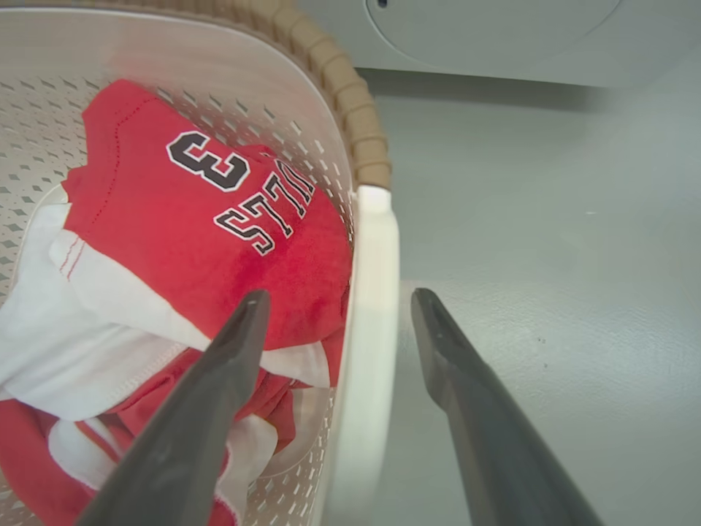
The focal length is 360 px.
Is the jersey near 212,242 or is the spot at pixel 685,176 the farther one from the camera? The spot at pixel 685,176, I'd say.
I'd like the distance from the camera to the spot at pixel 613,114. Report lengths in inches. Roughly 8.8 inches from the viewpoint.
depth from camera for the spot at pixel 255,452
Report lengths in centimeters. Around 14.5 centimeters.
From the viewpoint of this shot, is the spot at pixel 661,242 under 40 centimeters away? yes
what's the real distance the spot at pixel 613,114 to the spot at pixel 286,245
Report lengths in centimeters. Roughly 22.2 centimeters.
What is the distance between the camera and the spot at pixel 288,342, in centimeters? Approximately 13.6 centimeters.
